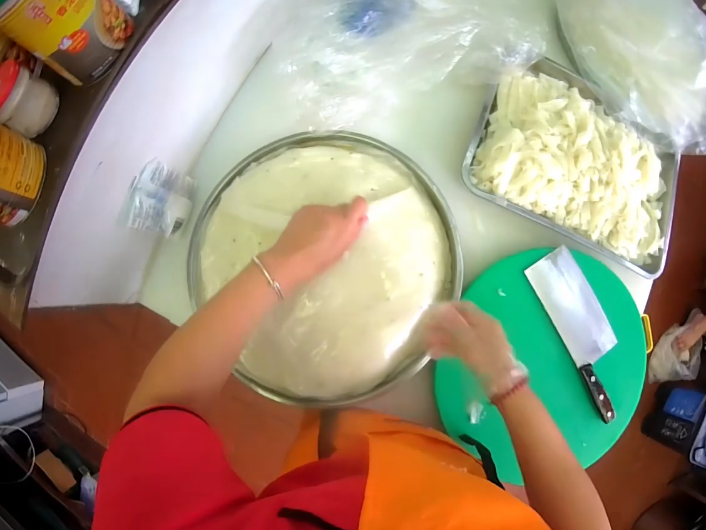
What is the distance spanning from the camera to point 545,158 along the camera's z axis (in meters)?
0.565

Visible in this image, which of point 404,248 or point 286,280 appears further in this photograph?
point 404,248

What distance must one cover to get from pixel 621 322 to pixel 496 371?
349 mm

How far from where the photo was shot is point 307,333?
0.560m

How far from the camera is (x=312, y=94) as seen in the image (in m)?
0.528

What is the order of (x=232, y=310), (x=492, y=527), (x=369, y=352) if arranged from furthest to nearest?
(x=369, y=352) > (x=232, y=310) > (x=492, y=527)

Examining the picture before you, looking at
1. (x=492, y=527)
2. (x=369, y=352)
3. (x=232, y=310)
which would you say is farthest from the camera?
(x=369, y=352)

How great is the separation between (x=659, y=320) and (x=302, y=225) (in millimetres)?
1625

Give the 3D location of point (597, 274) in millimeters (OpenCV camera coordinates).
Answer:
(423, 7, 573)

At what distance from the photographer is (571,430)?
55.1 centimetres

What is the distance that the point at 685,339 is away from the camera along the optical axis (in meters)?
1.156

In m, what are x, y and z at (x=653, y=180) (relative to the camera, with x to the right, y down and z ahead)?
(0.580, -0.191, 0.577)

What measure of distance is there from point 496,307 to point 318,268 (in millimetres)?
287

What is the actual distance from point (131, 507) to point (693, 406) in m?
1.776

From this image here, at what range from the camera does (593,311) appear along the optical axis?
55.0cm

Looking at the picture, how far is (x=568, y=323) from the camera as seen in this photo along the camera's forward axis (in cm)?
54.8

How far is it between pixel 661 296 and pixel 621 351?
1.105m

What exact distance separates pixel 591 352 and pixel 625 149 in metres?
0.377

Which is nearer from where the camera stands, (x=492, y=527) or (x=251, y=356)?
(x=492, y=527)

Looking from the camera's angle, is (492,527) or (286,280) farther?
(286,280)

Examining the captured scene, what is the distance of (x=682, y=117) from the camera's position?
0.545 meters

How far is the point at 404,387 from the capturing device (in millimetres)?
547

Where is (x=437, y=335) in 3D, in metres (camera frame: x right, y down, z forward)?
(0.106, 0.088, 0.468)
